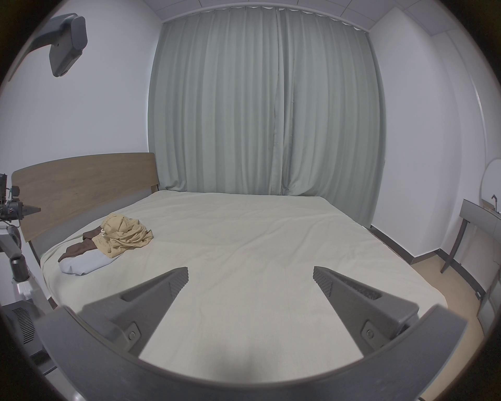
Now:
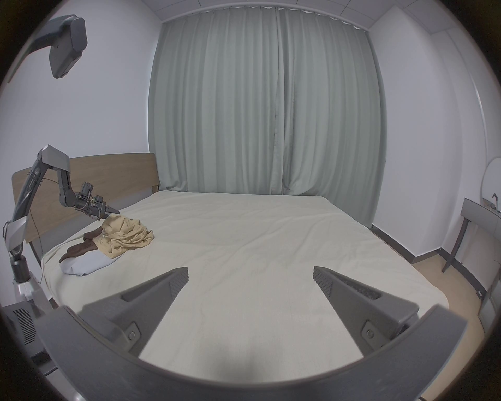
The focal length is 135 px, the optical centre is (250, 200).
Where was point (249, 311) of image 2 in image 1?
[248, 310]
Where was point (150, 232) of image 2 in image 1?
[149, 231]
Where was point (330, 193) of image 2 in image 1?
[329, 193]
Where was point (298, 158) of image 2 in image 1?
[297, 159]
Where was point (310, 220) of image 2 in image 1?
[309, 221]
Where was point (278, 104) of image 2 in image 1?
[278, 105]
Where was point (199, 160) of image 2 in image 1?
[198, 160]
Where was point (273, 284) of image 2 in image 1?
[271, 284]
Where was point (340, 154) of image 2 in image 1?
[339, 155]
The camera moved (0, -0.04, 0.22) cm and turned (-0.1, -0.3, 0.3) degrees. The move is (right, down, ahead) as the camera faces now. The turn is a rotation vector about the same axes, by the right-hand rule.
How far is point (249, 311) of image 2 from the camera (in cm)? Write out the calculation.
In image 1: (248, 310)
Lens distortion: too large to triangulate
Estimated depth ≈ 30.0 cm
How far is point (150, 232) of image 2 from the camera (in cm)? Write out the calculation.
In image 1: (149, 231)
Lens distortion: too large to triangulate
Estimated depth ≈ 58.2 cm
